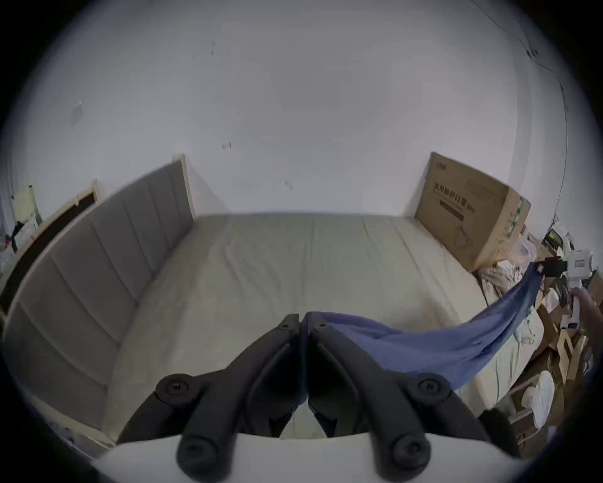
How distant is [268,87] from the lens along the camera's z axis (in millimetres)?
635

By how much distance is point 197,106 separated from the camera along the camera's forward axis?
0.628 metres

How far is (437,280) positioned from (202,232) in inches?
44.30

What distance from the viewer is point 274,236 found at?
818 millimetres

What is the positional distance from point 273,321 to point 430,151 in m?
1.281

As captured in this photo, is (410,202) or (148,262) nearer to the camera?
(148,262)

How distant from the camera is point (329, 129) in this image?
787 millimetres

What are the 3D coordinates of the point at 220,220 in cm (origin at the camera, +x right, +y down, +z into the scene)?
(-45.1, -11.9, 92.1)

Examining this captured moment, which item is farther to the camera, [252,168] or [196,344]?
[252,168]

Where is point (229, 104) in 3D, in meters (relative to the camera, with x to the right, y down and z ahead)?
(-0.356, -0.675, 0.660)

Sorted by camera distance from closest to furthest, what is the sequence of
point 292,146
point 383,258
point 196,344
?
1. point 196,344
2. point 383,258
3. point 292,146

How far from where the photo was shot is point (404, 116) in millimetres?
739

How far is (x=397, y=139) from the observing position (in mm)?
823

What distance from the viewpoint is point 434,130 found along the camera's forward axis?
77.5 centimetres

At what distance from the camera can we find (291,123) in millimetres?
756

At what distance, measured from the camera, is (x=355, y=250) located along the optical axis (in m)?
0.754

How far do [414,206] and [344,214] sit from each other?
0.543 m

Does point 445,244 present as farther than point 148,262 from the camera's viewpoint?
Yes

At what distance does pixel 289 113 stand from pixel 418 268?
0.941 meters

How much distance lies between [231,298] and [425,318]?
634 millimetres

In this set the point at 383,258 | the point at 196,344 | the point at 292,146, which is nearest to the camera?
the point at 196,344

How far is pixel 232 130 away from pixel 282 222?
55.1cm

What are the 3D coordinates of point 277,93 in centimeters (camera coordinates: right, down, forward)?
(-11.7, -71.5, 66.0)
